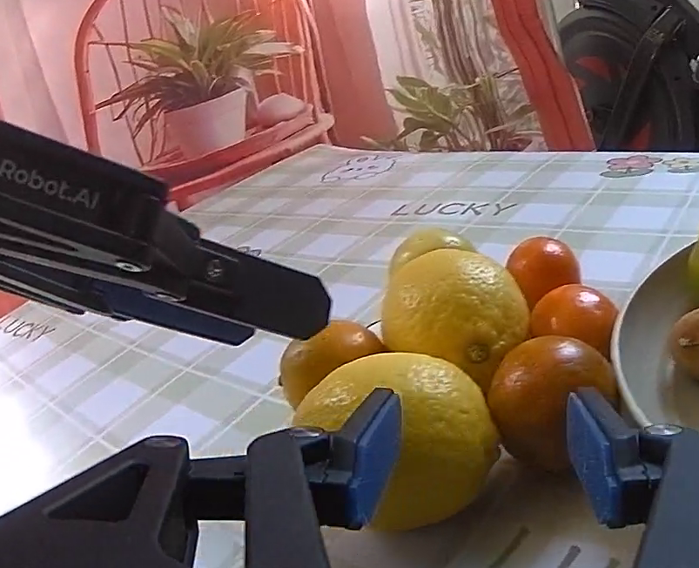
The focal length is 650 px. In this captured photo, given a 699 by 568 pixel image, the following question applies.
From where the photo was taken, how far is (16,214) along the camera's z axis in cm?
12.0

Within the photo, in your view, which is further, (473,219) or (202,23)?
(202,23)

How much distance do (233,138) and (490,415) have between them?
3.037 feet

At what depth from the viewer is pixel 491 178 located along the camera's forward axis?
49.0 centimetres

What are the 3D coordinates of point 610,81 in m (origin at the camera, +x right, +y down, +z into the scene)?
(0.527, -0.418, 1.217)

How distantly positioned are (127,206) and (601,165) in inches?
15.96

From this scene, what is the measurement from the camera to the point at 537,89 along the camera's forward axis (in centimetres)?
122.8

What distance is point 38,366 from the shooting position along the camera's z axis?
0.399 meters

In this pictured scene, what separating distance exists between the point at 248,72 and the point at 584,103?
2.456 feet

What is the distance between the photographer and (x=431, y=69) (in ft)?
3.878

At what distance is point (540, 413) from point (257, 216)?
1.319 ft

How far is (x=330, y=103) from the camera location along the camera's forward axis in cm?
111.7

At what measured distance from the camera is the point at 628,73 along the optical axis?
112.4 centimetres

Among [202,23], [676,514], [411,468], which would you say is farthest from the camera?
[202,23]

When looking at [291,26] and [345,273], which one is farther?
[291,26]

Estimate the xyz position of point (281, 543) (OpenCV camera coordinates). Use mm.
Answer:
(-8, 29, 69)

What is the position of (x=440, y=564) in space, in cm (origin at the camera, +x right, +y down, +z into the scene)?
(2.5, 8.5, 18.2)

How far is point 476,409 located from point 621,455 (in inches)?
3.54

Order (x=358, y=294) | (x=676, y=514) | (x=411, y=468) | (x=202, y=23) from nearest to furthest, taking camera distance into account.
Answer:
1. (x=676, y=514)
2. (x=411, y=468)
3. (x=358, y=294)
4. (x=202, y=23)

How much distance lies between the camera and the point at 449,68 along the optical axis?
119.5cm

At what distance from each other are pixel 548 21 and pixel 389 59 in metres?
0.359

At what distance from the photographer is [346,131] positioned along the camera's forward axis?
114.1cm

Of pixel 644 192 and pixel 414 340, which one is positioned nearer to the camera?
pixel 414 340
